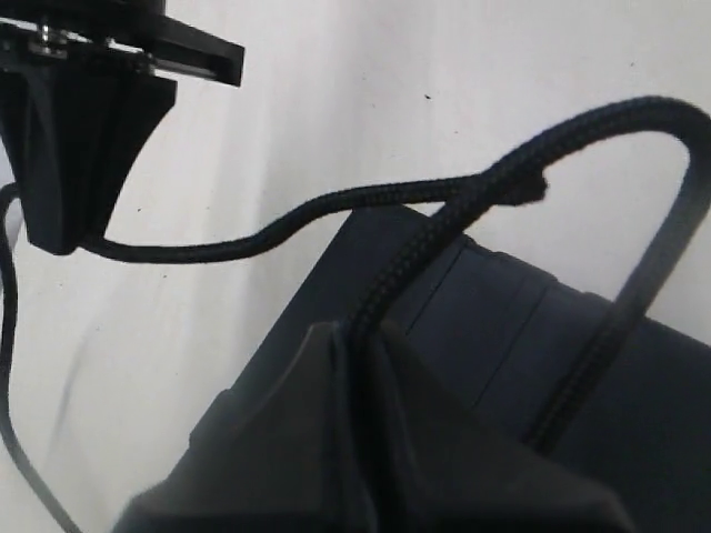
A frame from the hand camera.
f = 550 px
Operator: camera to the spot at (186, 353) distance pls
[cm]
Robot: 34.2 centimetres
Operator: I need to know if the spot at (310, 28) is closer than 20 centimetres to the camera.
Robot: no
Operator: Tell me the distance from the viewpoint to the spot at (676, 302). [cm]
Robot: 24.3 centimetres
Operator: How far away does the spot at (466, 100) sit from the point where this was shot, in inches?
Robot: 13.2 inches
